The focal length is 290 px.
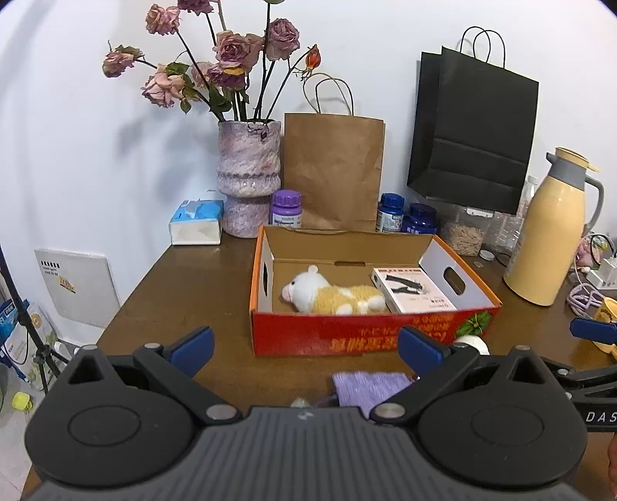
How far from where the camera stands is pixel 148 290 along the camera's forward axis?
408 millimetres

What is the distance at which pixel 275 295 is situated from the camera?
43.0 cm

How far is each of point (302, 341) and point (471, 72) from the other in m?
0.59

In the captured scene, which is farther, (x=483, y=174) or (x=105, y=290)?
(x=105, y=290)

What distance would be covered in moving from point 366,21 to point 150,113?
544mm

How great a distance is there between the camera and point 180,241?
0.54m

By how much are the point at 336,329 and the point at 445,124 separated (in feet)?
1.47

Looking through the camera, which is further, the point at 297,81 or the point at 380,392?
the point at 297,81

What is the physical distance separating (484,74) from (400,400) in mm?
642

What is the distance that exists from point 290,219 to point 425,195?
27.6 cm

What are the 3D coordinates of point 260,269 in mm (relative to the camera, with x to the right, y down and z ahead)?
(-61, 17, 378)

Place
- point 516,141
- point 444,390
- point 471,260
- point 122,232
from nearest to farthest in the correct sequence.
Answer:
point 444,390 < point 516,141 < point 471,260 < point 122,232

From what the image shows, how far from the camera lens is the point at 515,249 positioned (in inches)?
19.22

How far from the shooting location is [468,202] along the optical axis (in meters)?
0.54

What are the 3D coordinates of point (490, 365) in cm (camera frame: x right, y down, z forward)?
(6.3, 3.7, 7.9)

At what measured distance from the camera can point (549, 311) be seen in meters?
0.43

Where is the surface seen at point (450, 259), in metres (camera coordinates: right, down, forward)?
(0.250, 0.004, 0.456)

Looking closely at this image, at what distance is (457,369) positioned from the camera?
76 millimetres

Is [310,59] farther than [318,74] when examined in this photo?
No

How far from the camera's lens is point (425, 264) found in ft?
1.71

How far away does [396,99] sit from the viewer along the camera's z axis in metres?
0.55

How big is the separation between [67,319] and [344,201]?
1.22 m

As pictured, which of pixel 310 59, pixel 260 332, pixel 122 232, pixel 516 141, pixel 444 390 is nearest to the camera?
pixel 444 390
